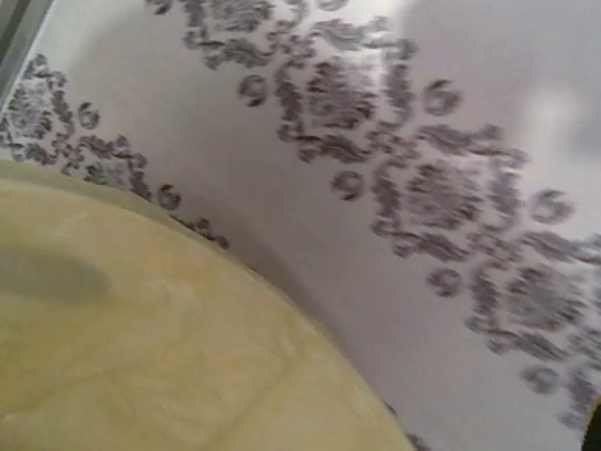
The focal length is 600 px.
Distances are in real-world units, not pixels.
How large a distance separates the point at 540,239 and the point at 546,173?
28mm

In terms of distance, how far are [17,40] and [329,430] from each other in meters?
0.24

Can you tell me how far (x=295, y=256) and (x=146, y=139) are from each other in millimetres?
95

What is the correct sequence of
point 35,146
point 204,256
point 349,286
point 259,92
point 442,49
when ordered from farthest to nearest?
point 35,146 → point 349,286 → point 259,92 → point 442,49 → point 204,256

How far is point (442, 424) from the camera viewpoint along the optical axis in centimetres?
30.0

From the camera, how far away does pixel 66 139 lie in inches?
12.54

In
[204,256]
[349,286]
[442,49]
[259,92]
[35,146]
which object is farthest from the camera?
[35,146]

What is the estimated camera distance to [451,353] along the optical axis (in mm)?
282

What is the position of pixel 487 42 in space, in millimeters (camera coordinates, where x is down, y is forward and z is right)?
(-68, 221, 69)

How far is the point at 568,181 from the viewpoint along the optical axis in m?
0.23

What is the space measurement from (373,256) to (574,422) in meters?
0.11

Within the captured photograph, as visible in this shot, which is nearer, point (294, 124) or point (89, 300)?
point (89, 300)

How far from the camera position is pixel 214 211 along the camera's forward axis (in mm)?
301

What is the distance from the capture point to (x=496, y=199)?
244mm

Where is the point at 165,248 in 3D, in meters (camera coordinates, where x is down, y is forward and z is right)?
(0.008, 0.198, -0.044)

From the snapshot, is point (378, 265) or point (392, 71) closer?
point (392, 71)

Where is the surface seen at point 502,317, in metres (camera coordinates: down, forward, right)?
(0.040, 0.264, 0.087)

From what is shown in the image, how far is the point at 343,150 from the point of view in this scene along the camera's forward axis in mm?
261

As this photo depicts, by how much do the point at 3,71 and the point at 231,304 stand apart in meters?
0.19

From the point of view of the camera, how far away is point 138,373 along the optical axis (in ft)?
0.78

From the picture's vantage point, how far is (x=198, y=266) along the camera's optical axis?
0.667 feet

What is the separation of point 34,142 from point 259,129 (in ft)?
0.46

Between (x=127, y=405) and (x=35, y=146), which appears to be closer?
(x=127, y=405)
